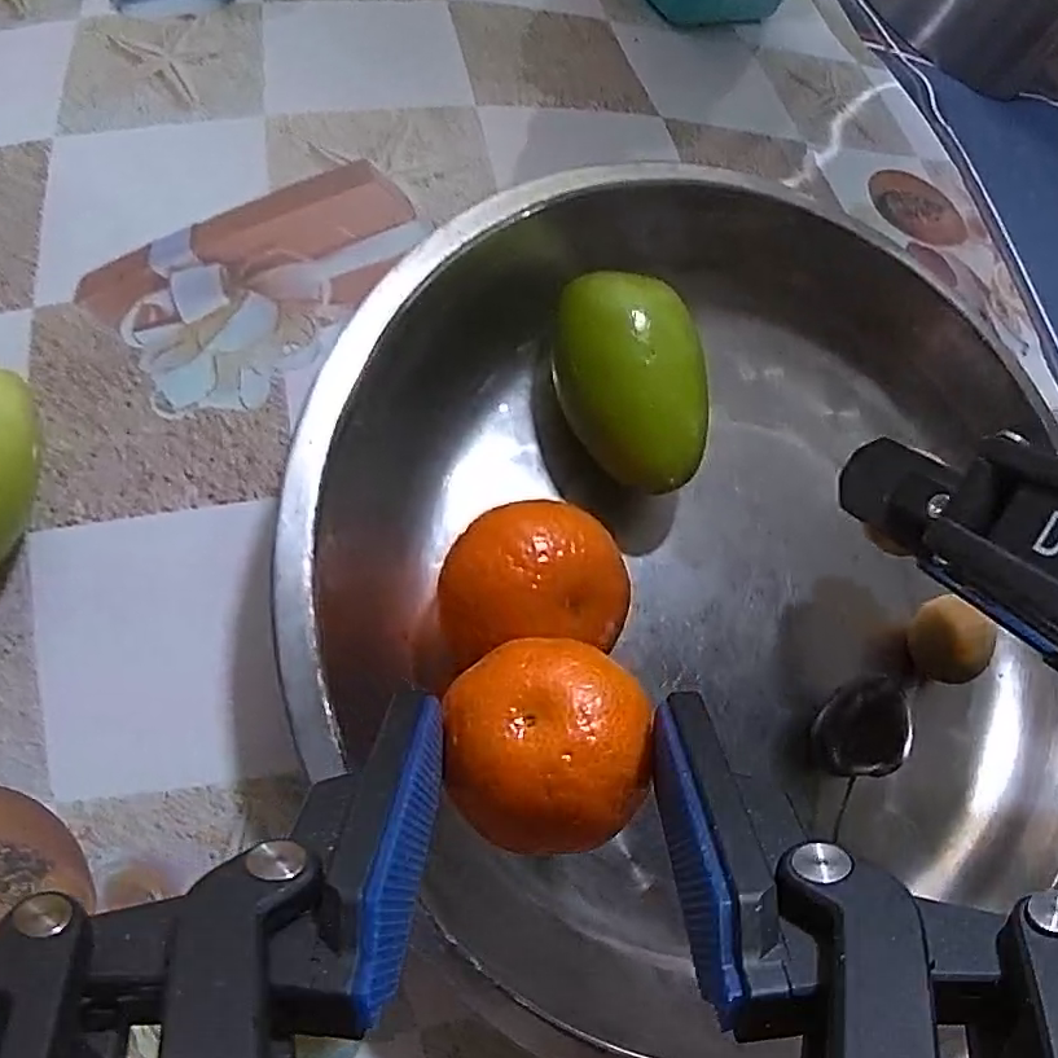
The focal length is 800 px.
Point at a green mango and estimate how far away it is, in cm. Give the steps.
Pixel: (632, 377)
Edge pixels: (621, 270), (638, 491)
Apparent size = √((638 − 621)² + (491 − 270)²) = 222 px
Physical size ≈ 5.2 cm
Depth = focal length × physical size ÷ apparent size = 800 × 5.2 ÷ 222 = 18.7 cm
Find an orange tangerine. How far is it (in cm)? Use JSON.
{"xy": [545, 743], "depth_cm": 11.2}
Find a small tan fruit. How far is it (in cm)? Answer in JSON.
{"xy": [949, 640], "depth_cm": 19.1}
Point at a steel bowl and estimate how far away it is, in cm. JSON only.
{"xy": [345, 420], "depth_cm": 15.1}
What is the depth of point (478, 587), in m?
0.149
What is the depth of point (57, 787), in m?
0.138
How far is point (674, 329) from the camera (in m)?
0.179
